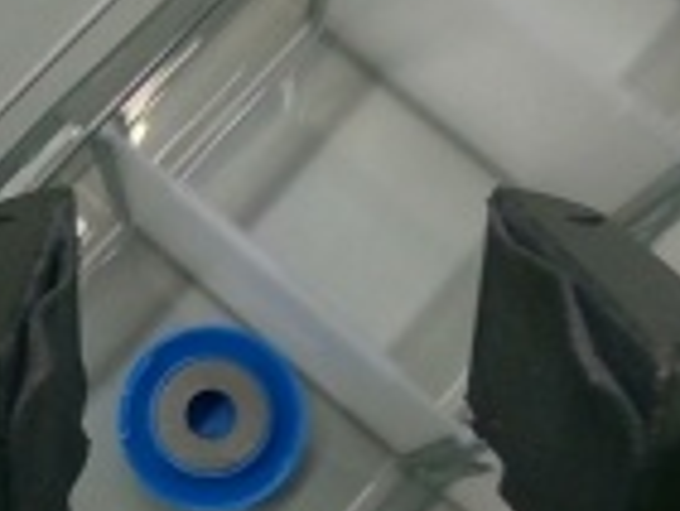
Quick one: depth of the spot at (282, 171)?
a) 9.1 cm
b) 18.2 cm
b
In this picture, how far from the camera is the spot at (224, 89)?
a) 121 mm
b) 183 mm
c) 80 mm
b
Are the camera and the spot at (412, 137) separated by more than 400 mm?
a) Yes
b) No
b
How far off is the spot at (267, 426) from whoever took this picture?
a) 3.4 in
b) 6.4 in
b
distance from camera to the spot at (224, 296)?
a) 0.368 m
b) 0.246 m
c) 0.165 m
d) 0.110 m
c
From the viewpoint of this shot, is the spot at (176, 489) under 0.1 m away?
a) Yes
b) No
b
